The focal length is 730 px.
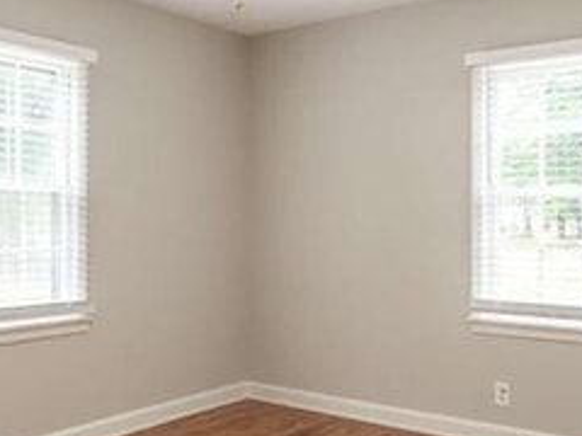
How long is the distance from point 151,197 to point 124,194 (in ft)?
0.70

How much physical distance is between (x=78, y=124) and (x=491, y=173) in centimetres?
238

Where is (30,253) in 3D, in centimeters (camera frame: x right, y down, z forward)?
(-141, 20, 395)

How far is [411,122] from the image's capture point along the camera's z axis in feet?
15.0

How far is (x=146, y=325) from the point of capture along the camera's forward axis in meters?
4.54

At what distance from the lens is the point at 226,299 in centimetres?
513

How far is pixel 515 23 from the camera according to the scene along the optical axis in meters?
4.16

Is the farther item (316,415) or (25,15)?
(316,415)

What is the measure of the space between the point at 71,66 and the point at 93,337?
155cm

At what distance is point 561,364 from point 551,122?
4.38 ft

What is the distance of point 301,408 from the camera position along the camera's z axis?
4955 millimetres

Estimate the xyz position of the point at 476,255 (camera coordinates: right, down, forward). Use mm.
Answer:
(1093, 227, 4258)

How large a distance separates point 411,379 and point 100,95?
8.35 feet

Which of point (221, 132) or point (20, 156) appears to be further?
point (221, 132)

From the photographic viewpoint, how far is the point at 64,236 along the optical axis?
4.11 meters

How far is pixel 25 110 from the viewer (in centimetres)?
393

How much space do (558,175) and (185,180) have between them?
2.33 meters

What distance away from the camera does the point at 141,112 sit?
14.9ft

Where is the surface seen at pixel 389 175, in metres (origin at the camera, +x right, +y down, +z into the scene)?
(0.63, -0.27, 4.65)

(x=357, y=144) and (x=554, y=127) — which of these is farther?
(x=357, y=144)

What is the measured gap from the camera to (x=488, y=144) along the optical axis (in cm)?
424
